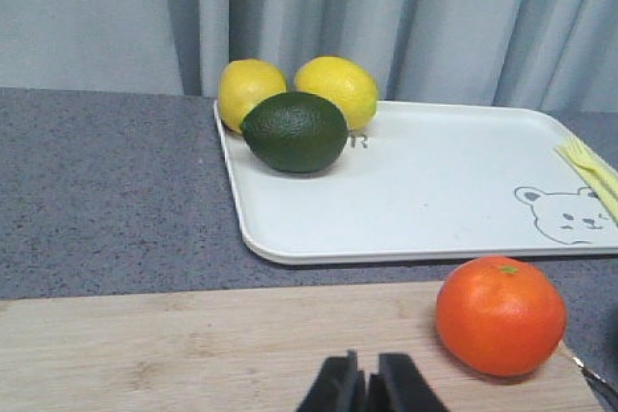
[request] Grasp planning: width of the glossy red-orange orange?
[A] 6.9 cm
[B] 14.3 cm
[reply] [A] 6.9 cm
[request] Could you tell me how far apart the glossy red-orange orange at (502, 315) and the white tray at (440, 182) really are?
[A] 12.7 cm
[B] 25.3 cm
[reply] [B] 25.3 cm
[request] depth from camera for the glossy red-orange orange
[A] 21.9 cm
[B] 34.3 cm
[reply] [B] 34.3 cm
